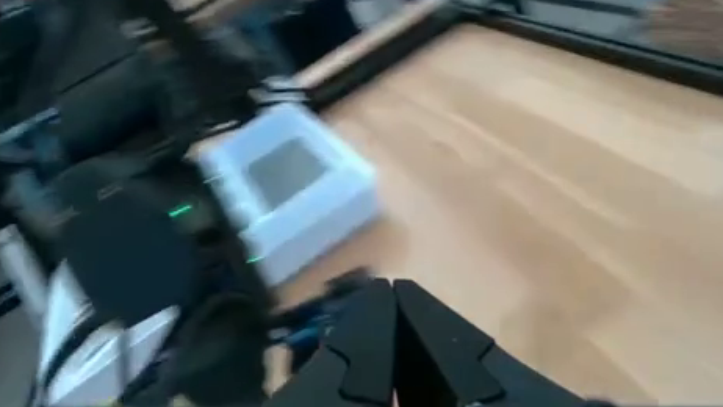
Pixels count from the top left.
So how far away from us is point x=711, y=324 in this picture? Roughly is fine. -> 311 mm
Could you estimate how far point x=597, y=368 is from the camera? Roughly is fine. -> 321 mm
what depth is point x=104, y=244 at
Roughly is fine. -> 230 mm
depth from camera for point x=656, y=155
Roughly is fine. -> 428 mm
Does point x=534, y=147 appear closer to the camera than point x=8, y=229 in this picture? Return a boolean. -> True
